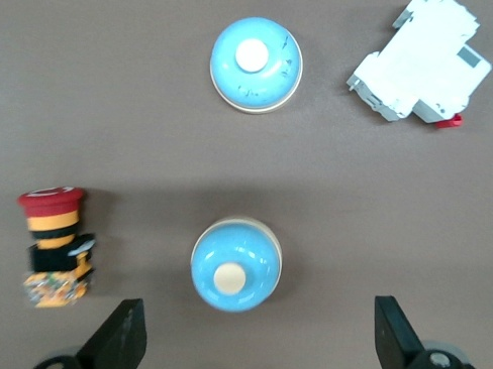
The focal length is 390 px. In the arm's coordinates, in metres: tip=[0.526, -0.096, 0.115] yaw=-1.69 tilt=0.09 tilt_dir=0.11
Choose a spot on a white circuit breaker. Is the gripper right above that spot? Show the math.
White circuit breaker: pixel (425, 75)
Spot straight below the gripper: (270, 249)
Offset right in the picture ≈ 0.098 m
Offset up in the picture ≈ 0.111 m
Picture right, in the arm's axes = (cos(yaw), sin(yaw)) = (cos(-1.69), sin(-1.69)) = (-0.119, -0.993)
Picture up, in the arm's axes = (-sin(yaw), cos(yaw)) = (0.993, -0.119)
Move = offset right × picture right + offset up × picture up = 0.098 × (-0.119, -0.993) + 0.111 × (0.993, -0.119) = (0.099, -0.111) m
New position = tip + move = (0.526, -0.096) + (0.099, -0.111) = (0.625, -0.207) m
Length of the move = √(0.099² + (-0.111)²) = 0.149 m
Lined up (within 0.02 m)? 0.149 ≥ 0.02, so no
